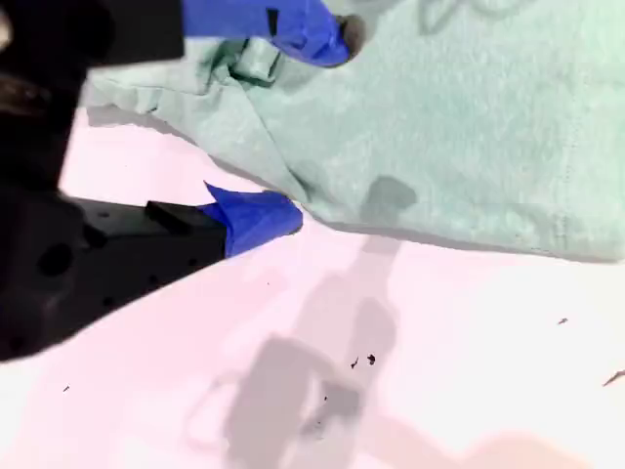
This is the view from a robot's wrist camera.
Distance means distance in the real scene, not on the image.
- Measure the point at (x=474, y=452) to the point at (x=374, y=239), straight line. Roughly is fine.
- 3 in
- Farther one, the point at (x=523, y=274) or the point at (x=374, y=239)?
- The point at (x=374, y=239)
- Is the point at (x=399, y=395) more distant from the camera than 2.7 in? True or false?
- True
- What's the depth to the point at (x=486, y=398)? Roughly is fine.
- 4 in
- Guess how far the point at (x=474, y=452) is from the lens. Roughly is fine.
- 4 in
